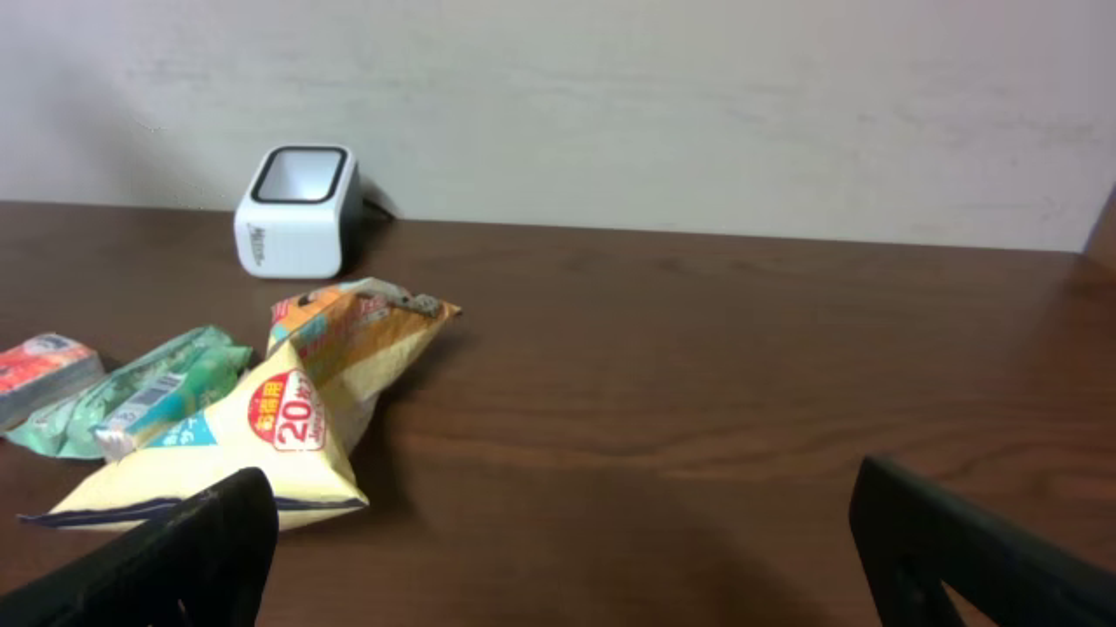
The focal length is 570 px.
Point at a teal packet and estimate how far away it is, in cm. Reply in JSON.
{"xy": [180, 394], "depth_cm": 28.8}
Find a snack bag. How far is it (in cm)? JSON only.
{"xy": [262, 429], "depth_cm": 22.9}
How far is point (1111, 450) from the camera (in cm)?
34.2
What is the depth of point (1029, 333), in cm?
45.3
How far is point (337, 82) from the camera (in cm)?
54.5
